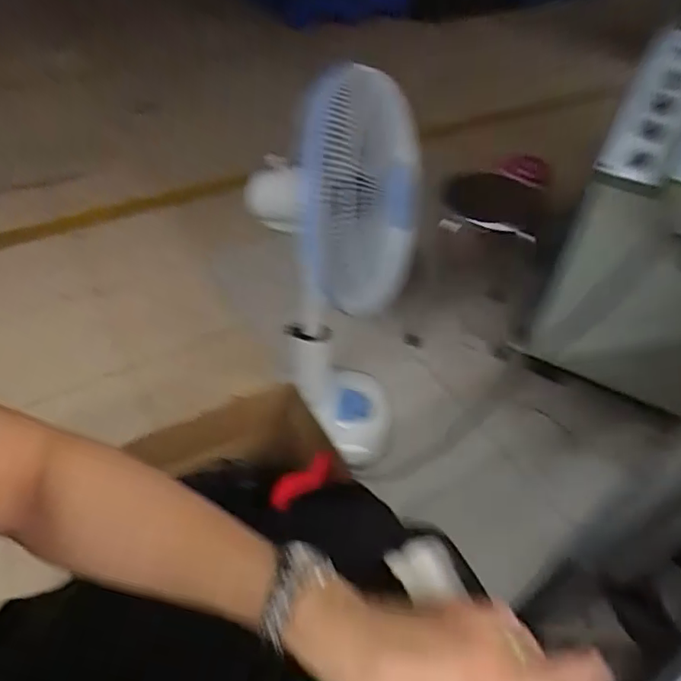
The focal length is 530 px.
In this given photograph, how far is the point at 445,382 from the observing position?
1.68m

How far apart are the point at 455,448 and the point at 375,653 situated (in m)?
1.37

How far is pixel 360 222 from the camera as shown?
88.3cm

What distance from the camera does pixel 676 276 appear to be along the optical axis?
1.22 meters

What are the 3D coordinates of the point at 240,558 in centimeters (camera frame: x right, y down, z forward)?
(-5.6, 12.2, 29.7)

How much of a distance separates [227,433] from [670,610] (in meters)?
1.00

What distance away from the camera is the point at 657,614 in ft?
3.60

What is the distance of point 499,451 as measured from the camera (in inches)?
60.62

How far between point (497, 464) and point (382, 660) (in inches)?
52.99

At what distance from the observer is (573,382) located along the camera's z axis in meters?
1.53

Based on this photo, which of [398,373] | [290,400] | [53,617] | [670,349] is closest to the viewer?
[53,617]

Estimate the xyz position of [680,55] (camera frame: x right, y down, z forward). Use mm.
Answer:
(638, -534, 993)

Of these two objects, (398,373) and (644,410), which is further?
(398,373)

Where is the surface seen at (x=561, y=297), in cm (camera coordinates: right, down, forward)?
(68.4, -13.3, 164.2)

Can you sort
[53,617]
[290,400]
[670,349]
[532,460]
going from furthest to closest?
[532,460] > [670,349] > [290,400] > [53,617]

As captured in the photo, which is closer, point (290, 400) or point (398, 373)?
point (290, 400)

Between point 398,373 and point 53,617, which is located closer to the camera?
point 53,617

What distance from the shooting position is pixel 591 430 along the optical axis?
1.43m

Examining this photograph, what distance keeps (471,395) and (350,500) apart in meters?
1.15

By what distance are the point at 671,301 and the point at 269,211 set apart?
97.3 cm

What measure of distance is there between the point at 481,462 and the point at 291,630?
4.481 ft

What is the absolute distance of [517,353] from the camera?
5.326ft

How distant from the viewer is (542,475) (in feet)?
4.78
